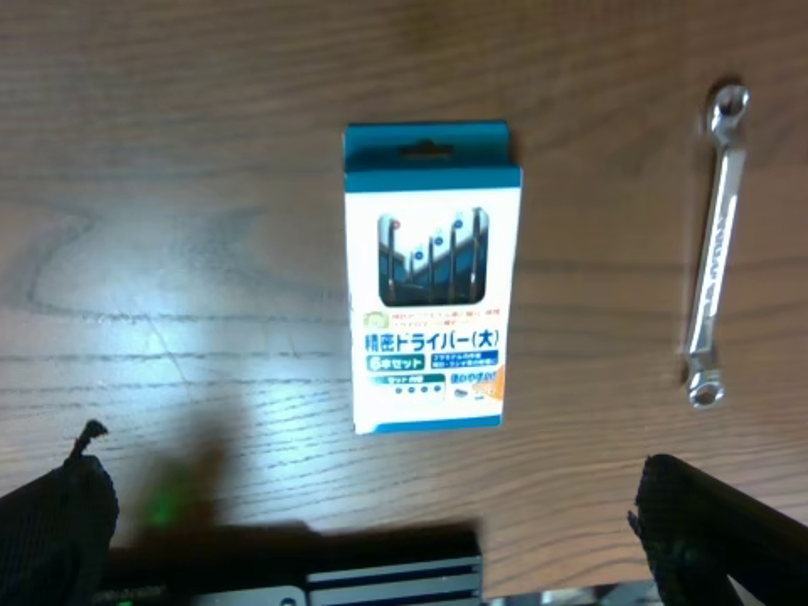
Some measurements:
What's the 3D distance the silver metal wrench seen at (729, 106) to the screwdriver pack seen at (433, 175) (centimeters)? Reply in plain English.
About 14.3 cm apart.
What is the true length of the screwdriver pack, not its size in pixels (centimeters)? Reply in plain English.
Around 14.7 cm, longest side.
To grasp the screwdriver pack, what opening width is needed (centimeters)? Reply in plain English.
It measures about 7.3 cm.
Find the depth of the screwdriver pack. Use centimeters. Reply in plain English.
The screwdriver pack sits about 23.1 cm away.
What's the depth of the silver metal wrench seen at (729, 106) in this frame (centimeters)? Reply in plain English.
Somewhere near 24.7 cm.
